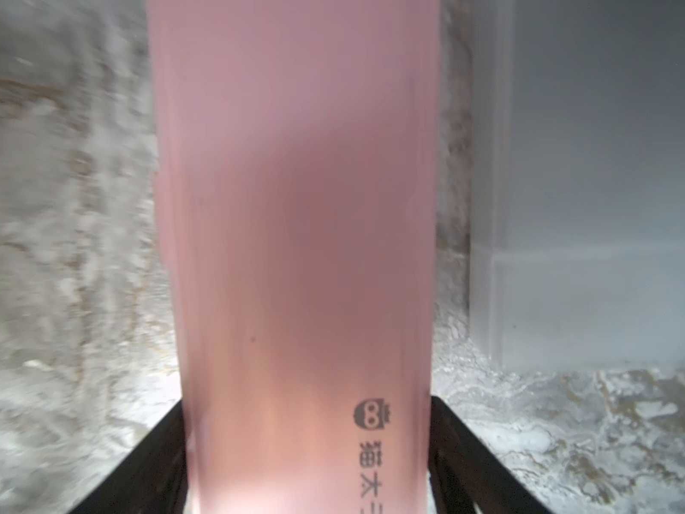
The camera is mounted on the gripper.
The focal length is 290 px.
Question: Nearer to camera: point [107, 71], or point [25, 394]?
Answer: Point [107, 71]

Question: distance camera point [573, 159]
Round it.
Answer: 10 cm

Question: Distance of point [450, 16] relative to point [612, 265]? Round it.
Answer: 10 cm

Question: What's the as-the-crow-flies distance from point [550, 232] to point [25, 394]? Round it.
Answer: 26 cm

Question: hey which is further back, point [550, 232] or point [9, 368]
Answer: Point [9, 368]

